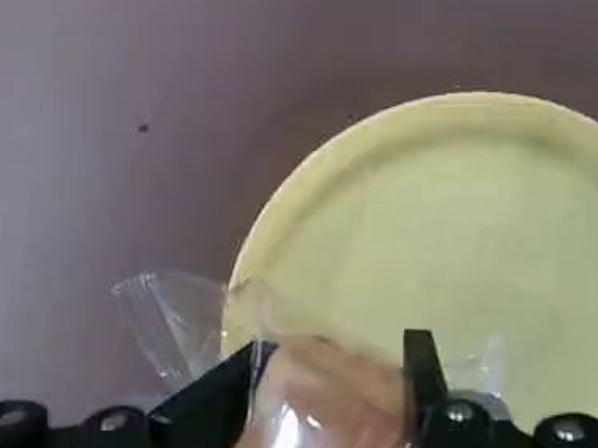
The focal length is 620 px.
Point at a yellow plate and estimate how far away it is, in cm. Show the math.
Location: (463, 215)
Edges: (462, 354), (582, 116)
Apparent size = sqrt((582 - 462)^2 + (354 - 116)^2) = 267 px
True size: about 10.3 cm
Depth = focal length * true size / apparent size = 620 * 10.3 / 267 = 23.9 cm
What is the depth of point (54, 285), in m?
0.232
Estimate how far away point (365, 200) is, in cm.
23.5
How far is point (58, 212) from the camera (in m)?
0.231
